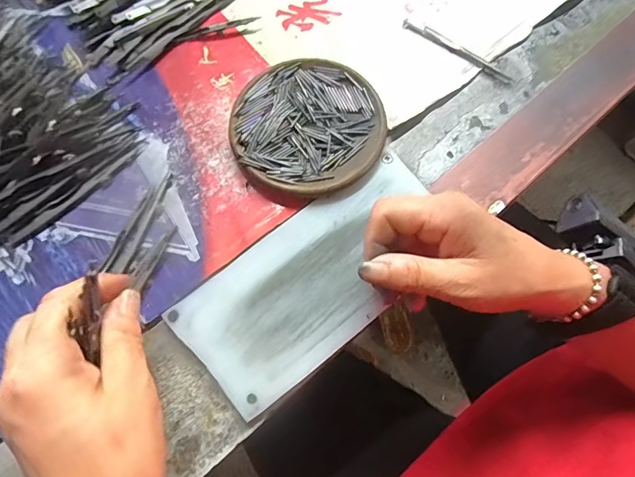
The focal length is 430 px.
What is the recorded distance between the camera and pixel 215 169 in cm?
33.7

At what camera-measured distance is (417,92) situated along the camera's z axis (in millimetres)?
340

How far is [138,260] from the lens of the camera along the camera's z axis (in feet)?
1.031

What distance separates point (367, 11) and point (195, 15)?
0.143m

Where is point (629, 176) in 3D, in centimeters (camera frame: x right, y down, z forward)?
(78.7, -15.6, 100.9)

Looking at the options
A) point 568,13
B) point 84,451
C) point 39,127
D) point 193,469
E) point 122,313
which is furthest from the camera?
point 568,13

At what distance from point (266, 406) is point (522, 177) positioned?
0.247 m

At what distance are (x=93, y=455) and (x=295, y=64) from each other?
11.11 inches

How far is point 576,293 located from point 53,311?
0.283 metres

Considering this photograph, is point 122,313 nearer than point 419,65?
Yes

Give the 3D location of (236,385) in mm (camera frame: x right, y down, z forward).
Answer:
(-51, 95, 287)

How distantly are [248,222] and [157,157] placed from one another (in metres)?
0.089

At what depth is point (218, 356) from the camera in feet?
0.958

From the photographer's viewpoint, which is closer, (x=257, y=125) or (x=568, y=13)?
(x=257, y=125)

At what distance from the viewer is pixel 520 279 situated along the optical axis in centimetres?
23.0

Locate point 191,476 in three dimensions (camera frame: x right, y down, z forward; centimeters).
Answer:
(-7.8, 15.0, 28.4)

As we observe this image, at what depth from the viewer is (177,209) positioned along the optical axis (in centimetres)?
33.1

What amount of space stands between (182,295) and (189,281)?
11 millimetres

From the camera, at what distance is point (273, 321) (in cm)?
29.8

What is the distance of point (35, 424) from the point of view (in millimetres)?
201

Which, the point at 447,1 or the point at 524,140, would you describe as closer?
the point at 524,140

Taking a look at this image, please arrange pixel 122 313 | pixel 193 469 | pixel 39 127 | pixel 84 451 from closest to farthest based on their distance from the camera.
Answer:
pixel 84 451
pixel 122 313
pixel 193 469
pixel 39 127

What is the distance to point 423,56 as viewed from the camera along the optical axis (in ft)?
1.153
